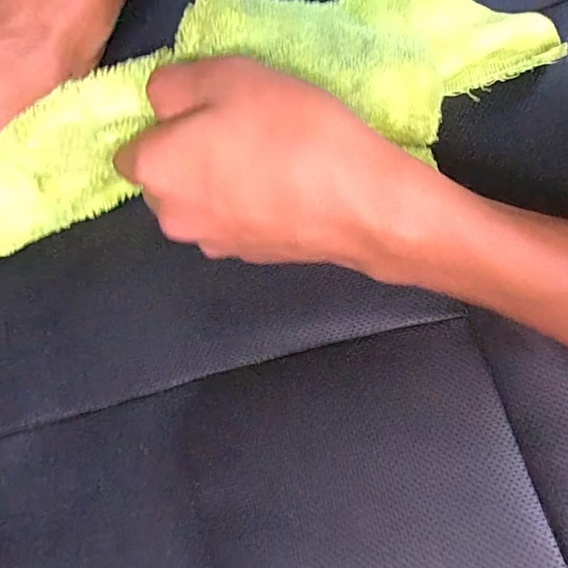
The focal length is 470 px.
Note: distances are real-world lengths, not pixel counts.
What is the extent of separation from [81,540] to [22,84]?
9.69 inches

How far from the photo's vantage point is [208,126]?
0.566 feet

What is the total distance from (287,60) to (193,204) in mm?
80

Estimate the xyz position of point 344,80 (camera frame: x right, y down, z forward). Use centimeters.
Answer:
(2.9, -9.4, 20.7)

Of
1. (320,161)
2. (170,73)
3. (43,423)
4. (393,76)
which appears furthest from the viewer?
(43,423)

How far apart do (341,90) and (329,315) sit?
11.6cm

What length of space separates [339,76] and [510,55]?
0.11 metres

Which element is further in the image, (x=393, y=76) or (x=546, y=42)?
(x=546, y=42)

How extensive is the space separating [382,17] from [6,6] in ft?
0.65

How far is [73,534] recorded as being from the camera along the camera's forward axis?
0.28 meters

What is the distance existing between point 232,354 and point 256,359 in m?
0.01

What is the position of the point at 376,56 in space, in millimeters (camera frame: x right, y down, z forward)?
(47, -113, 219)

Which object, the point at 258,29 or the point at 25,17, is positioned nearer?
the point at 258,29

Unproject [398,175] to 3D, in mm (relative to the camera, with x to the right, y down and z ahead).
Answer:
(42, -40, 164)

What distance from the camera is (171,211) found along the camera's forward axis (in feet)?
0.64

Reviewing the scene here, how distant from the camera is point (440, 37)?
0.798ft

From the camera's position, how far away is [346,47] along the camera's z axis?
0.22 meters

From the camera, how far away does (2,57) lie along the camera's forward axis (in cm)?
26.2

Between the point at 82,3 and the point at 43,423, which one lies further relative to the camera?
the point at 43,423

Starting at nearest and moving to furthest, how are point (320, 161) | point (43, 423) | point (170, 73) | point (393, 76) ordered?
1. point (320, 161)
2. point (170, 73)
3. point (393, 76)
4. point (43, 423)

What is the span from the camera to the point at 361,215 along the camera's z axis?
16.6cm

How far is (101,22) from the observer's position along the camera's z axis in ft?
0.87

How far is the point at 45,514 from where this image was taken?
28.7 centimetres
